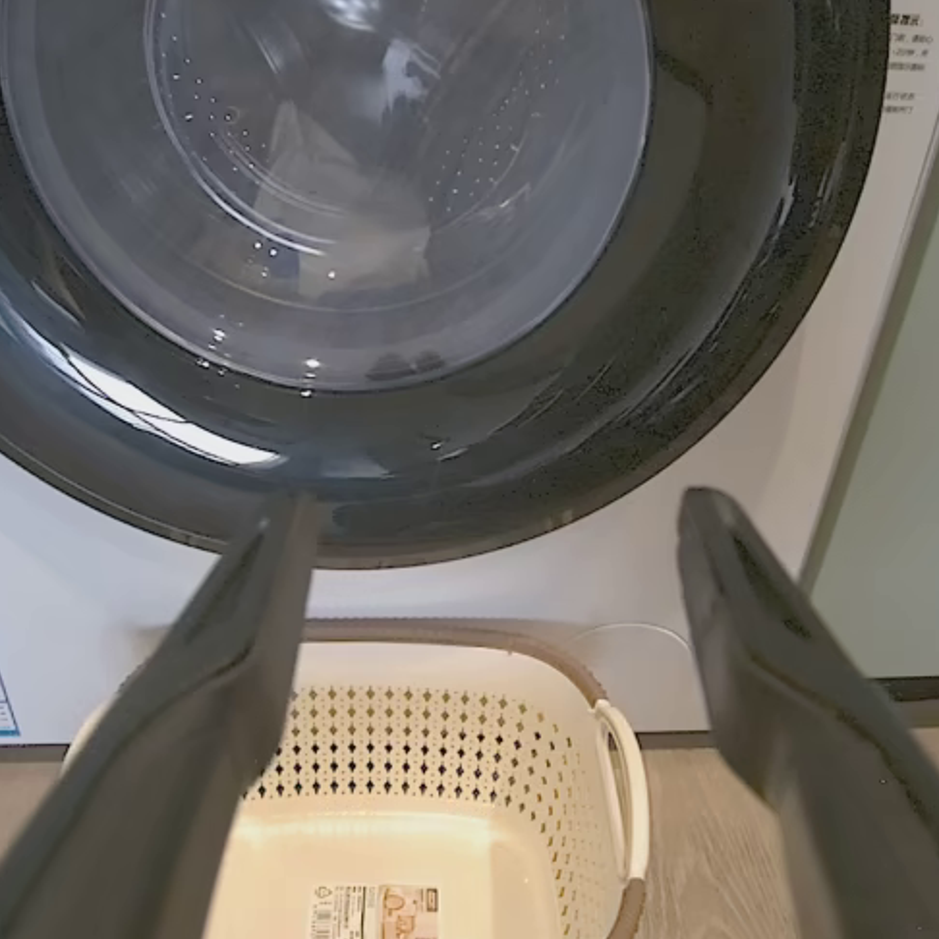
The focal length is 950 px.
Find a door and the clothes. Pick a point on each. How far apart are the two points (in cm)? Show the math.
Door: pixel (773, 91), depth ≈ 41.4 cm
Clothes: pixel (319, 215), depth ≈ 48.5 cm
Offset across the image ≈ 21.7 cm
Depth offset = 48.5 - 41.4 = 7.1 cm
Straight-line distance = √(offset across the image² + depth offset²) = √(21.7² + 7.1²) = 22.8 cm
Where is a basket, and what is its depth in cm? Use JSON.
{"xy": [427, 746], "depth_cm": 64.6}
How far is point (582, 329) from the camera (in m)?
0.48
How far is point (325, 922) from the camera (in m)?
0.59
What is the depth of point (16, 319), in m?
0.47
